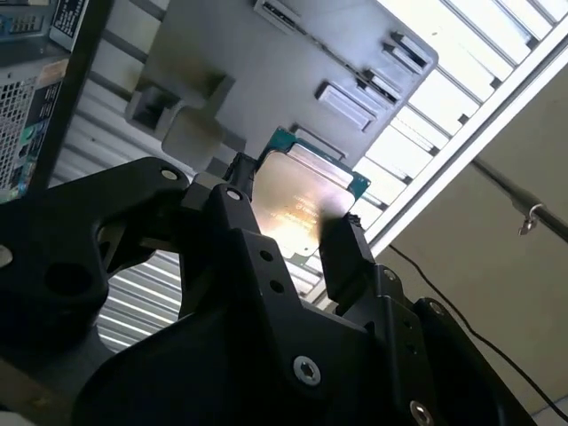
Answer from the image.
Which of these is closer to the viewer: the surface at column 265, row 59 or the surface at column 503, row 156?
The surface at column 265, row 59.
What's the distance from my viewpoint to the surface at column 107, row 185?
About 8.8 centimetres.
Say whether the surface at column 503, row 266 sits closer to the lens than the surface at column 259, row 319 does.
No.
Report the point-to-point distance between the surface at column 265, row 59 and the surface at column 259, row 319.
About 28.4 centimetres.
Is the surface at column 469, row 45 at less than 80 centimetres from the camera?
Yes.
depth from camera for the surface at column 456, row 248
About 141.4 centimetres.
